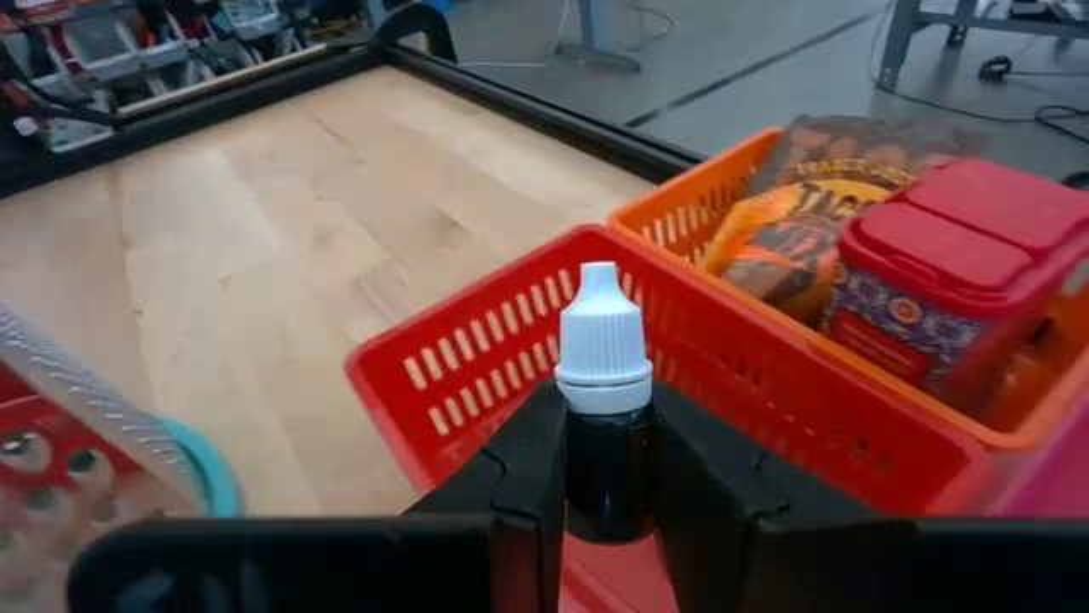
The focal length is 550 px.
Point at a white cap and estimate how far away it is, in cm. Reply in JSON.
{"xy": [603, 372], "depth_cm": 9.2}
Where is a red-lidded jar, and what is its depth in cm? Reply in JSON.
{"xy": [962, 252], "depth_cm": 14.1}
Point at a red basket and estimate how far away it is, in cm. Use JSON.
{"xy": [444, 373], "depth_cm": 20.6}
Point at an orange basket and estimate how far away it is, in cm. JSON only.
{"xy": [671, 220], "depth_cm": 24.1}
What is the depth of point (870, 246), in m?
0.152
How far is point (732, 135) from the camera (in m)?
2.145
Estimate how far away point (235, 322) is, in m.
0.303
